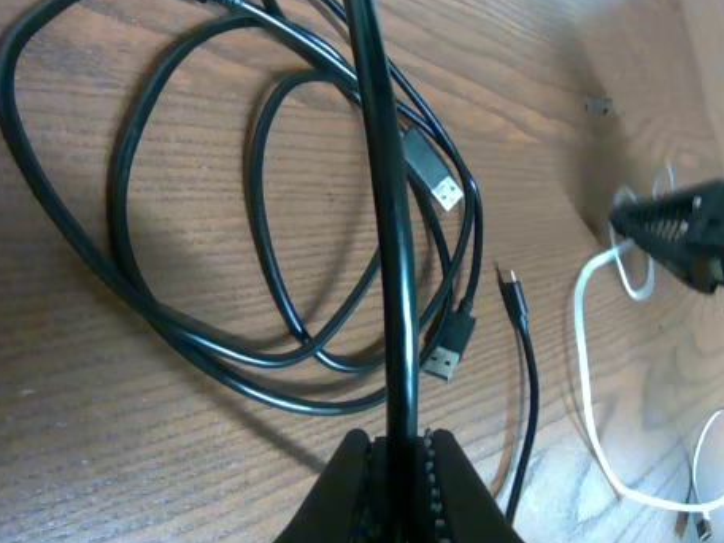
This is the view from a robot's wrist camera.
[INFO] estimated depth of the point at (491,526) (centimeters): 6
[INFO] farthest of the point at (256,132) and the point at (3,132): point at (256,132)
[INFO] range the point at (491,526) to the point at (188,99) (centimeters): 16
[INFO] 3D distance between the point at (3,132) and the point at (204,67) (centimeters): 7
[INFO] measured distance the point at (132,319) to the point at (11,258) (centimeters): 3
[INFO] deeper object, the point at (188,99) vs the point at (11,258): point at (188,99)
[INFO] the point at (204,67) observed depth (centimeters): 18
